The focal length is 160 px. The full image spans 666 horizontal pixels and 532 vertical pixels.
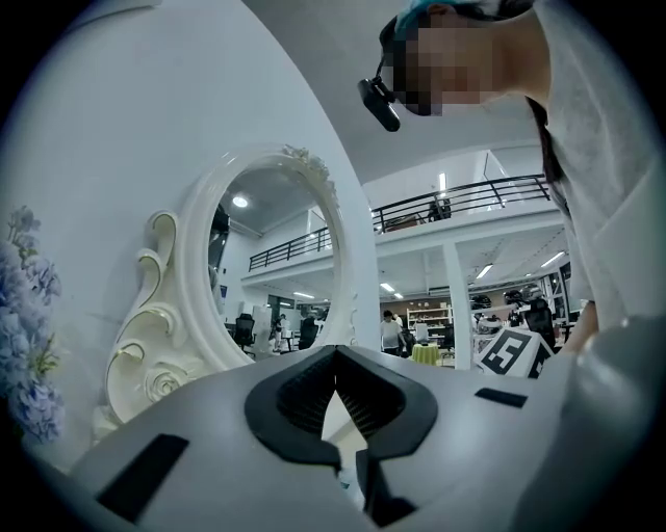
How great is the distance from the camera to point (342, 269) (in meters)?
0.603

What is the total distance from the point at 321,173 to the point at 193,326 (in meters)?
0.570

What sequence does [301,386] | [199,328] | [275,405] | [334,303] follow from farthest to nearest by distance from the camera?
[334,303], [199,328], [301,386], [275,405]

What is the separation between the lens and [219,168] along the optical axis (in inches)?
8.93

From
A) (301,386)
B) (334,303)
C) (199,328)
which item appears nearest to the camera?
(301,386)

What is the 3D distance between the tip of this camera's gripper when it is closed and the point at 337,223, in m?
0.550

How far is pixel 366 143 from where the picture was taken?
3.137 metres

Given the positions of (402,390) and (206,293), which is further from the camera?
(206,293)

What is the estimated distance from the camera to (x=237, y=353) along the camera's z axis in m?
0.212

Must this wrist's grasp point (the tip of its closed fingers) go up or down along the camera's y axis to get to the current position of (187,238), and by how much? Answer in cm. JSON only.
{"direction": "up", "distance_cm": 9.4}

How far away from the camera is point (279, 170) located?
16.26 inches

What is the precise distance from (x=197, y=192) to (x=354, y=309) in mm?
580

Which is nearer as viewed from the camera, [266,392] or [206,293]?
[266,392]

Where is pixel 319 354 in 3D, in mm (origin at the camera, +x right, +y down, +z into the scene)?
(-8, 56, 90)

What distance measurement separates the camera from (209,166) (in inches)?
8.31

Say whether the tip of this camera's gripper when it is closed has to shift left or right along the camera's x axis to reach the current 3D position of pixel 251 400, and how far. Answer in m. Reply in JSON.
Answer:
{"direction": "left", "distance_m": 0.039}

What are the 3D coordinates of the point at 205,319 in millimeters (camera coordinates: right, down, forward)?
(-183, 77, 183)

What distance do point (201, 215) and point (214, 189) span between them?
60mm

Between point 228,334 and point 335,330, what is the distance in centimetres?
32.9

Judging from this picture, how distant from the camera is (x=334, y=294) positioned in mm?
567

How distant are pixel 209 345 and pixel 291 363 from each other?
7.58 inches

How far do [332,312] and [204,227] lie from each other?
43.8 cm

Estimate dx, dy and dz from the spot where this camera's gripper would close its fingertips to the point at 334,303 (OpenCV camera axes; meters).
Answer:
(-0.003, 0.080, 0.435)

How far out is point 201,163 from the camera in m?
0.198

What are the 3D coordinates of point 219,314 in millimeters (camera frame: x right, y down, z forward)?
(-194, 82, 227)

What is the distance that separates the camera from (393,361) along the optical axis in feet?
0.256
